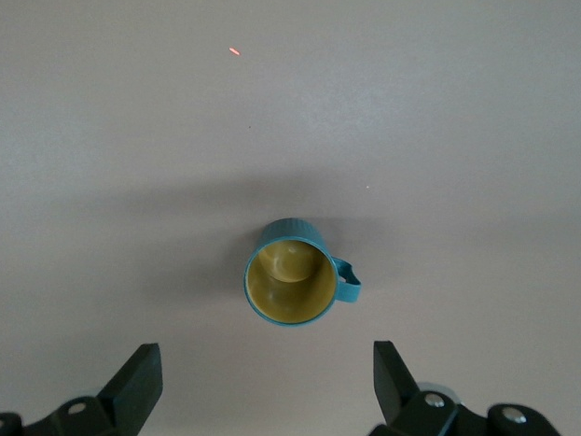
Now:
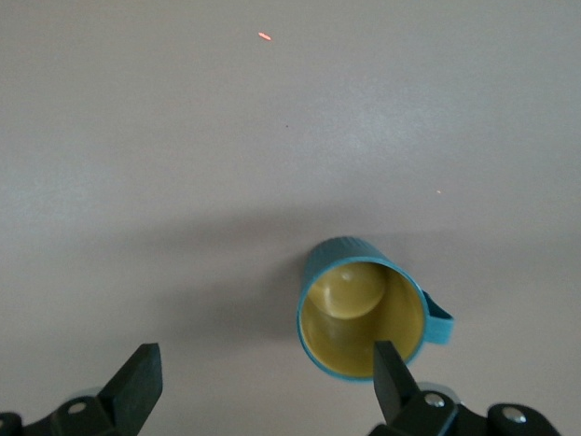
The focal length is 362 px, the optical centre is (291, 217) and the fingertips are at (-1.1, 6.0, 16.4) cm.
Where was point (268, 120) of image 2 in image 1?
[234, 121]
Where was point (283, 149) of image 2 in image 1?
[245, 145]
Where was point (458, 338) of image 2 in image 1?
[374, 299]
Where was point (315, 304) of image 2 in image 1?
[266, 270]
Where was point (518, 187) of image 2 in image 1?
[428, 187]
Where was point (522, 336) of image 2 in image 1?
[424, 300]
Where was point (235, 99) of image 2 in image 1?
[208, 102]
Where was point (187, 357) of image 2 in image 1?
[159, 305]
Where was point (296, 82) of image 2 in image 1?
[258, 91]
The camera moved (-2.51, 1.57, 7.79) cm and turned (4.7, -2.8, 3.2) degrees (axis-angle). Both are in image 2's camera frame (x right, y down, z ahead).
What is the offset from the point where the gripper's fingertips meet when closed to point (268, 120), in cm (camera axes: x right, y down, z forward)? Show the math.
Match in image 1: (234, 121)
Lens distortion: small
Without the rotation = (234, 121) rotated by (-4.7, 2.8, -3.2) degrees = (249, 155)
Shift in y = 155 - 120 = 35 px
Pixels from centre = 155 - 217 = -62 px
Depth = (focal length * move down - pixels from centre * move ahead) / shift = (362 * 1.57 - (-62) * 7.79) / 35 = (568.34 - (-482.98)) / 35 = 1051.32 / 35 = 30.0 cm
Right of the camera = (x - centre x) * depth / focal length = (268 - 291) * 30.0 / 362 = -1.9 cm
Down from the camera = (y - centre y) * depth / focal length = (120 - 217) * 30.0 / 362 = -8.0 cm
From the fingertips = (right, down, depth) - fingertips = (-1.9, -8.0, 30.0) - (-1.1, 6.0, 16.4) = (-0.8, -14.0, 13.6) cm
Between the fingers? no
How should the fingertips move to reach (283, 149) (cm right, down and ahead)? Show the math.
Match in image 1: (245, 145)
Lens distortion: small
Without the rotation = (245, 145) rotated by (-4.7, 2.8, -3.2) degrees = (260, 178)
Shift in y = 178 - 149 = 29 px
Pixels from centre = 178 - 217 = -39 px
Depth = (focal length * move down - pixels from centre * move ahead) / shift = (362 * 1.57 - (-39) * 7.79) / 29 = (568.34 - (-303.81)) / 29 = 872.15 / 29 = 30.1 cm
Right of the camera = (x - centre x) * depth / focal length = (283 - 291) * 30.1 / 362 = -0.7 cm
Down from the camera = (y - centre y) * depth / focal length = (149 - 217) * 30.1 / 362 = -5.7 cm
From the fingertips = (right, down, depth) - fingertips = (-0.7, -5.7, 30.1) - (-1.1, 6.0, 16.4) = (0.4, -11.7, 13.7) cm
Between the fingers? no
